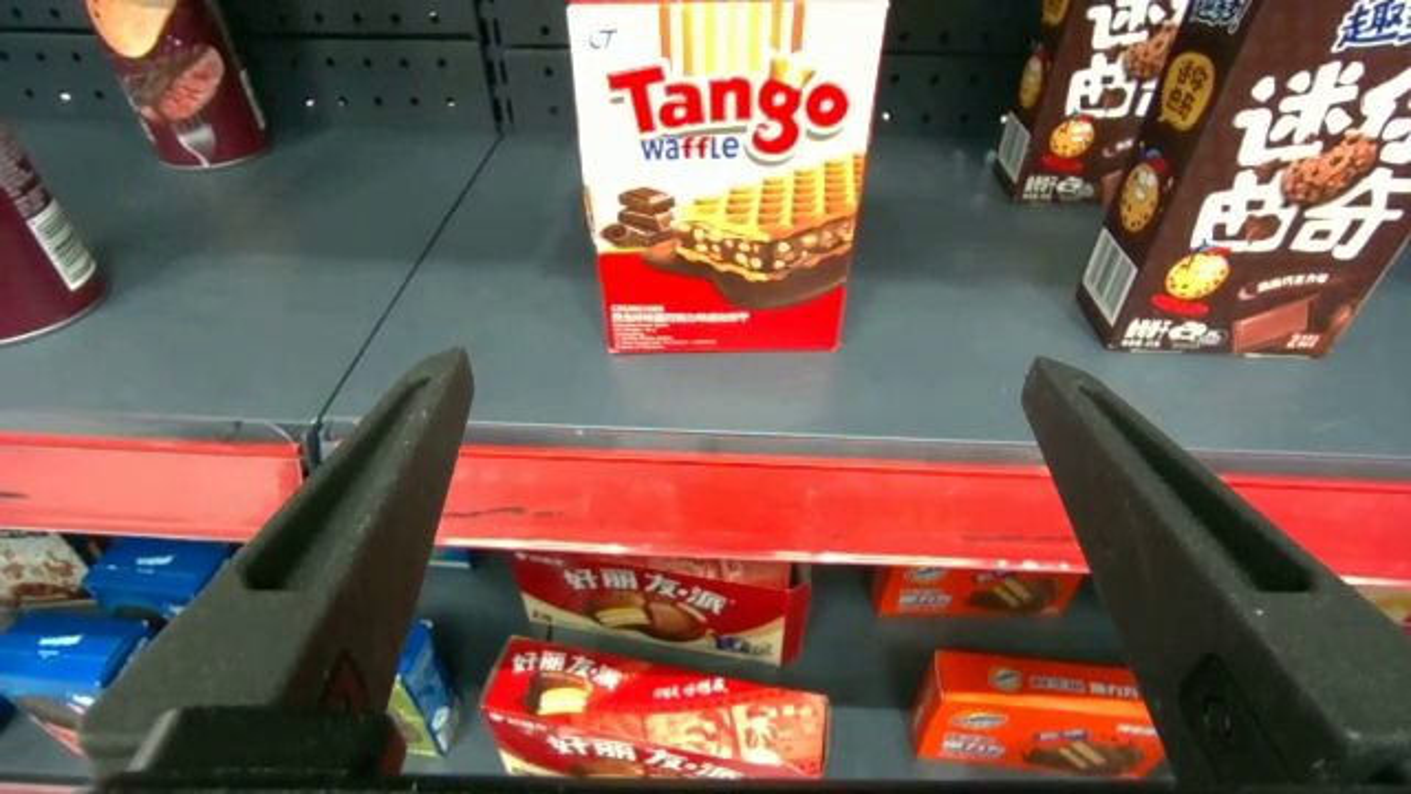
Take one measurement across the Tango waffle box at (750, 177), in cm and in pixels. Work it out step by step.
Physical size ~ 9.4 cm
Opposite edges: (583, 177), (863, 177)
Size in pixels = 863 - 583 = 280 px
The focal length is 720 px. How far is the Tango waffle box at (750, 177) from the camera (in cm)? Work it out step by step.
Distance = focal length * physical size / size in pixels = 720 * 9.4 / 280 = 24.2 cm
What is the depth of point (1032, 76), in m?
0.354
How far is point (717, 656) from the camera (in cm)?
60.1
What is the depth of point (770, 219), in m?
0.250
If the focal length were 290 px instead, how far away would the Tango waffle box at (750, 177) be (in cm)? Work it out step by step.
Distance = focal length * physical size / size in pixels = 290 * 9.4 / 280 = 9.7 cm
